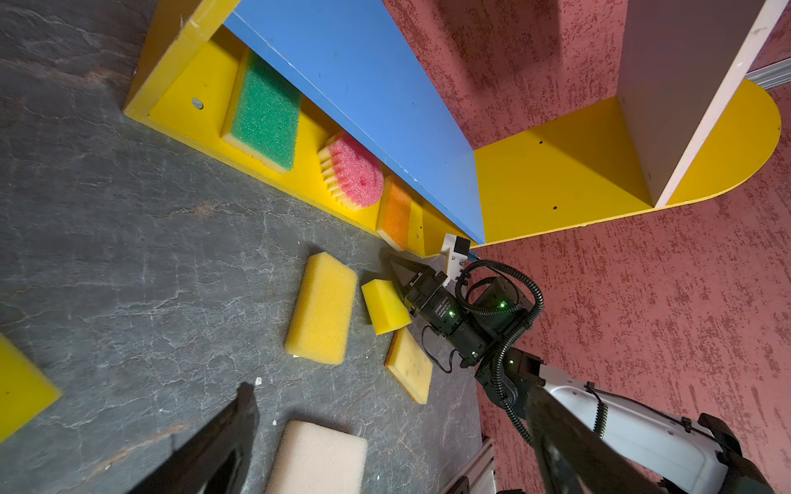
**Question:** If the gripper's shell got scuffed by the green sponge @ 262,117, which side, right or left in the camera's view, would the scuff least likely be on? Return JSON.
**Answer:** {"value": "right"}

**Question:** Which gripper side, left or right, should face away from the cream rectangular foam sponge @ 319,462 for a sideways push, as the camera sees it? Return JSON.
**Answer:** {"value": "right"}

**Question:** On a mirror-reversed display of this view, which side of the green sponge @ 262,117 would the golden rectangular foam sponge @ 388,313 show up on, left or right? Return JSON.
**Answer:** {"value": "left"}

